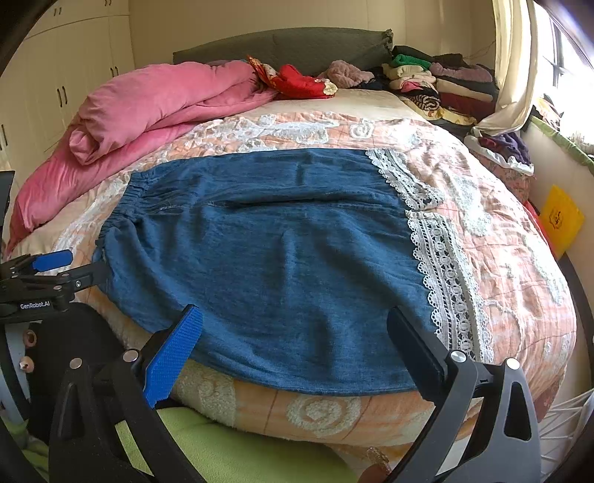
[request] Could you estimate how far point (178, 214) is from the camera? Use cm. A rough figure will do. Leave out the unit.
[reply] 27
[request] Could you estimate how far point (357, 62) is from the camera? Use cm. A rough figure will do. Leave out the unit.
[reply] 144
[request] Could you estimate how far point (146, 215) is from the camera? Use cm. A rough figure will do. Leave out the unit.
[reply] 28
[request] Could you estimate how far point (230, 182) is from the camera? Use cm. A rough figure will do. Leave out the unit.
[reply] 35
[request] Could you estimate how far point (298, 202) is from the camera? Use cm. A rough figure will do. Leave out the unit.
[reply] 28
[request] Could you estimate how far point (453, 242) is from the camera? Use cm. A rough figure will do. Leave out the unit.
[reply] 22
